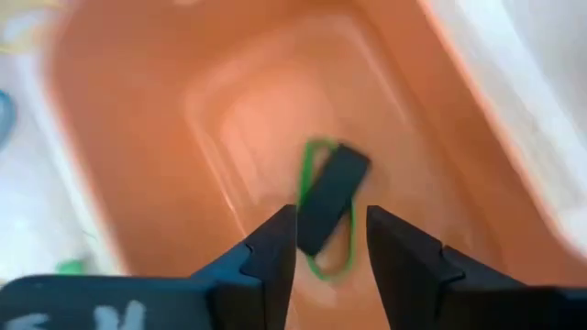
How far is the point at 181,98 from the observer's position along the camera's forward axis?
0.170 metres

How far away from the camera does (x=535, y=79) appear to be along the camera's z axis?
0.515ft

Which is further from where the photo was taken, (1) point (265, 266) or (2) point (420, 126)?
(2) point (420, 126)

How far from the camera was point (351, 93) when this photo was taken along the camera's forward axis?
16.3 cm

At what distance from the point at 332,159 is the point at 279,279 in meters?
0.086

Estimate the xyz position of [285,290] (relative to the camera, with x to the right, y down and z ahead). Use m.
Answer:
(-0.003, 0.033, 0.081)

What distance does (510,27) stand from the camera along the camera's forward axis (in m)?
0.159

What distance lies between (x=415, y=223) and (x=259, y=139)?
9.6cm

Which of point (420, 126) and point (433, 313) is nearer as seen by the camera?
point (433, 313)

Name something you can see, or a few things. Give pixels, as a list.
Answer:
- green rubber band [306,169]

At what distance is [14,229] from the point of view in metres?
0.185

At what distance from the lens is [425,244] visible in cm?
7.3

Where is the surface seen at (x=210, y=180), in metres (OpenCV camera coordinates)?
(-0.049, 0.007, 0.170)

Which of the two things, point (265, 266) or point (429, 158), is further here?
point (429, 158)

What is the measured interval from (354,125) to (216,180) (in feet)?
0.274

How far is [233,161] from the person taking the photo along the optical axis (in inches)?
6.76

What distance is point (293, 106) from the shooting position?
0.545 feet

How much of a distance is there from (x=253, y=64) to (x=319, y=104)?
0.147ft
